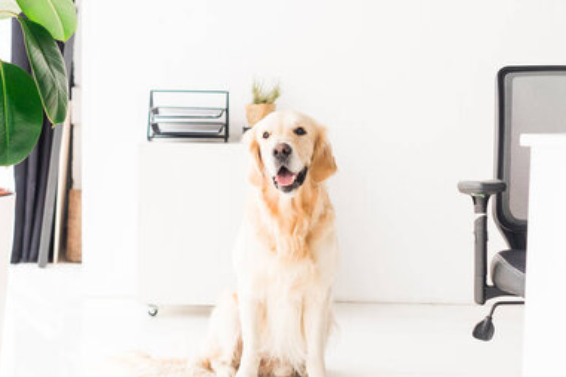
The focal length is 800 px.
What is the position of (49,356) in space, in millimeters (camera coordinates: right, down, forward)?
(-759, 549, 2552)

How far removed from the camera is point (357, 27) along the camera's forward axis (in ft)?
11.4

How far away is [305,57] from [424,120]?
59cm

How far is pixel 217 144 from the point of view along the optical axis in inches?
122

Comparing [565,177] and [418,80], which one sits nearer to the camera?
[565,177]

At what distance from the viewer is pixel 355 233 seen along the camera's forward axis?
3522mm

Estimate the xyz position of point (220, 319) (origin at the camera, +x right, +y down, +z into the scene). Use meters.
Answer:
(-0.19, 0.40, 2.43)

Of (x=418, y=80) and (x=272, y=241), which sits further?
(x=418, y=80)

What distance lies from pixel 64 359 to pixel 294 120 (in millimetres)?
1076

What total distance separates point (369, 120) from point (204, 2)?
877 millimetres

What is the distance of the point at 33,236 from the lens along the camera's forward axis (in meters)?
4.07

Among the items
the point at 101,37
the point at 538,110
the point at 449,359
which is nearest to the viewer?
the point at 538,110

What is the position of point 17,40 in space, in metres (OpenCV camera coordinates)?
(-1.32, -0.74, 3.92)

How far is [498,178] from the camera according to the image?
2082 mm

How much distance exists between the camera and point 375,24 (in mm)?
3473

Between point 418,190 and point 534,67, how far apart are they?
1357mm

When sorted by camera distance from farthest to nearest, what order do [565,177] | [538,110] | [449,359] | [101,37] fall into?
[101,37], [449,359], [538,110], [565,177]

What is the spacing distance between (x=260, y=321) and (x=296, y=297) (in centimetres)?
14

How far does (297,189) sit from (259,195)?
0.12 m

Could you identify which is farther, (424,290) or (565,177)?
(424,290)

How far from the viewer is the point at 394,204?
3.52 metres

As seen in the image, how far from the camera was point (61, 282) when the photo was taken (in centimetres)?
366

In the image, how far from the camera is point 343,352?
109 inches
